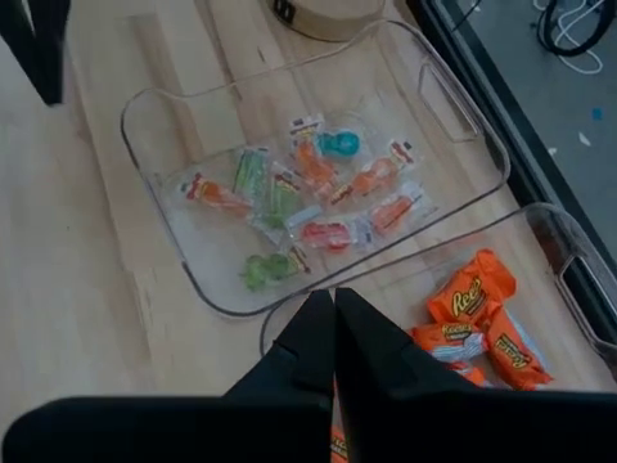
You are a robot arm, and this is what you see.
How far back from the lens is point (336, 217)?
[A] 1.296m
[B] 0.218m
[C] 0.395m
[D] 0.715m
C
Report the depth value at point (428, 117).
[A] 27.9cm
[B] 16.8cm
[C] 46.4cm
C
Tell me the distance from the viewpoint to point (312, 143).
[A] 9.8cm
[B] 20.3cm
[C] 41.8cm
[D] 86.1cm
C
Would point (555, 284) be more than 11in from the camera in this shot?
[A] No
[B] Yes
B
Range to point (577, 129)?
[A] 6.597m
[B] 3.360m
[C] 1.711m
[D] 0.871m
C
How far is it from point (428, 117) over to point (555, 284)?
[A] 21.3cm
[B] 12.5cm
A
